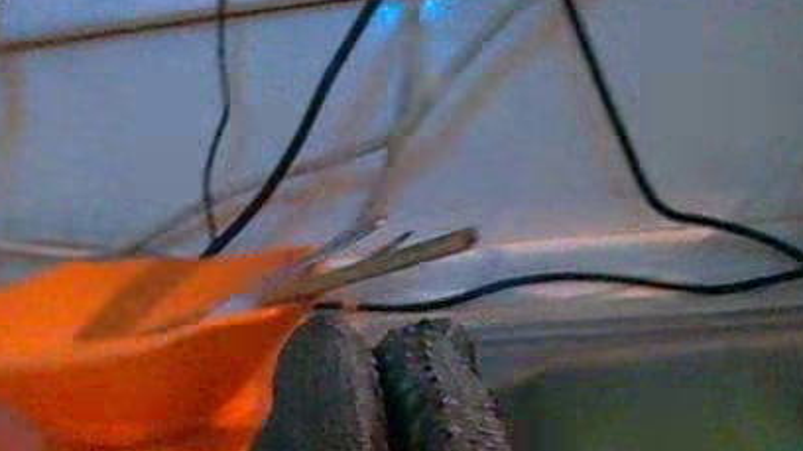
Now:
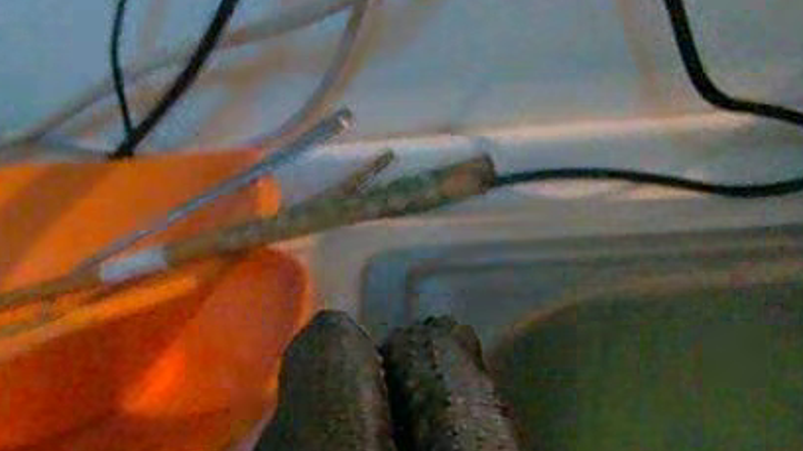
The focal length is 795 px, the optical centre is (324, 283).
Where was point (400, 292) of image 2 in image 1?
hidden
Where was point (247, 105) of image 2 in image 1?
[304, 224]
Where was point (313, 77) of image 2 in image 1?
[357, 203]
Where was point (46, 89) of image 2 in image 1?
[149, 211]
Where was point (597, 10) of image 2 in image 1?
[577, 152]
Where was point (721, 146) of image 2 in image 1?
[683, 256]
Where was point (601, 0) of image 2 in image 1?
[579, 145]
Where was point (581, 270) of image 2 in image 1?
[566, 344]
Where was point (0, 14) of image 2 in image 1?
[120, 155]
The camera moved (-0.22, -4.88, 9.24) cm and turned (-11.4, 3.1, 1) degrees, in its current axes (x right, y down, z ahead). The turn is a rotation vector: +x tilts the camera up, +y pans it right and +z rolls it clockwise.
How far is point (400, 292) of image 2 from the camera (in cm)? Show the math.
Same point in image 1: hidden, so can't triangulate
Depth ≈ 32.9 cm
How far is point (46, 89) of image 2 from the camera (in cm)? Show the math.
Same point in image 1: (149, 211)
Lens distortion: small
With the camera's turn undone = (149, 211) rotated by (11.4, -3.1, -1) degrees = (93, 48)
Parallax in x = 93 - 46 = 47 px
Pixels from centre = 93 - 324 = -231 px
Depth = (focal length × move right - pixels from centre × move ahead) / parallax = (795 × (-0.22) - (-231) × 9.24) / 47 = (-174.9 - (-2134.44)) / 47 = 1959.54 / 47 = 41.7 cm
